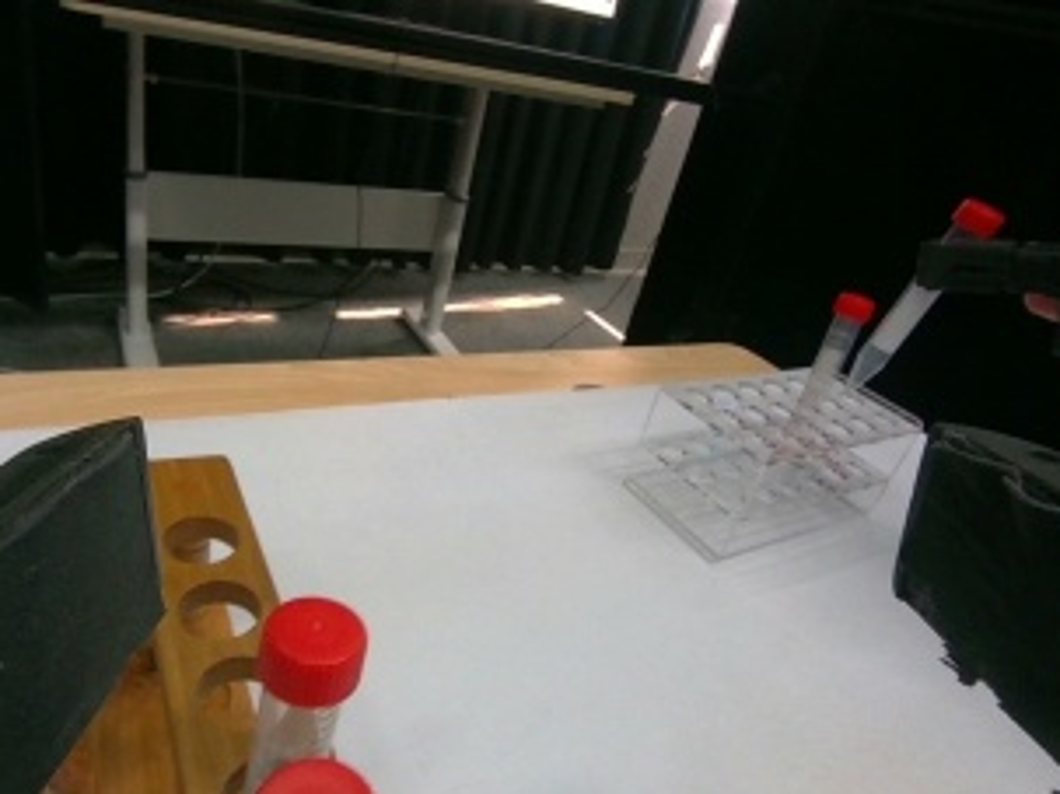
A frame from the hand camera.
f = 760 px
For my lab report, what is the width of the red cap seen at (x=313, y=652) in centimetres? Answer in JSON. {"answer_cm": 2.0}
i need the depth for the red cap seen at (x=313, y=652)
(Unit: centimetres) Answer in JSON. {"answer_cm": 14.3}
